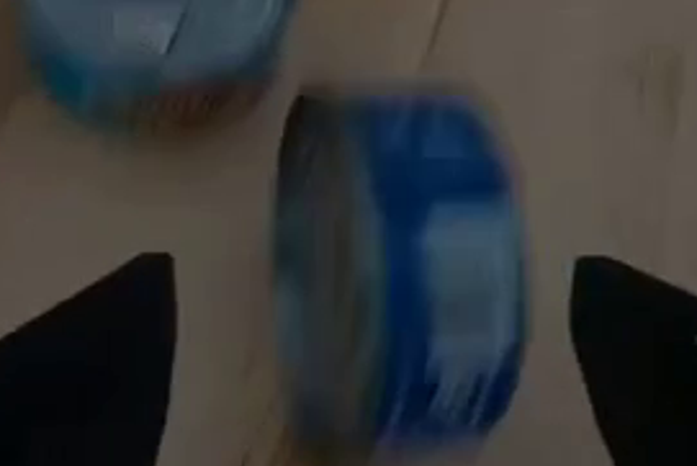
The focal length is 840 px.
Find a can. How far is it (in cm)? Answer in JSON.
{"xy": [407, 302], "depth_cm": 15.5}
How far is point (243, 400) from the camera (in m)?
0.217
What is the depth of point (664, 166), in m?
0.282
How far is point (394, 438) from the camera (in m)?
0.165
